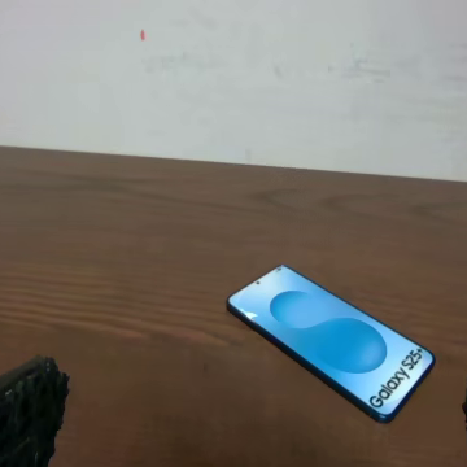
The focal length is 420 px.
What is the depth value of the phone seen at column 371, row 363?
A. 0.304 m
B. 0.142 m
A

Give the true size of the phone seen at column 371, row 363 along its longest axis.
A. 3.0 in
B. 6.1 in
B

